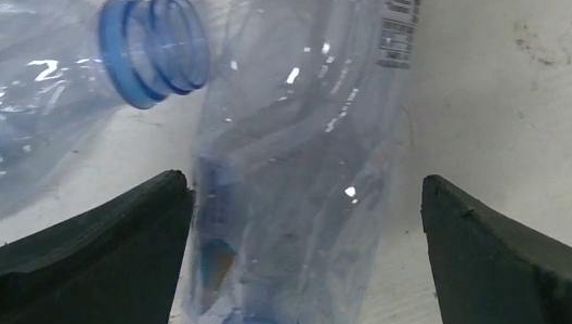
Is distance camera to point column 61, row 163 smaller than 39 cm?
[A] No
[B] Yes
B

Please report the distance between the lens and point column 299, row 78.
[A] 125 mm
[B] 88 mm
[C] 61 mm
A

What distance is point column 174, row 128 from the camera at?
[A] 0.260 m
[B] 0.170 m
B

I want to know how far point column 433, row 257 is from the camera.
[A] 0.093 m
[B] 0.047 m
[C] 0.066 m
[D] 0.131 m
D

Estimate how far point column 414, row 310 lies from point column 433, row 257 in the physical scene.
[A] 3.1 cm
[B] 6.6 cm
B

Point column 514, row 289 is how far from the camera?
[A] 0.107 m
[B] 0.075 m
B

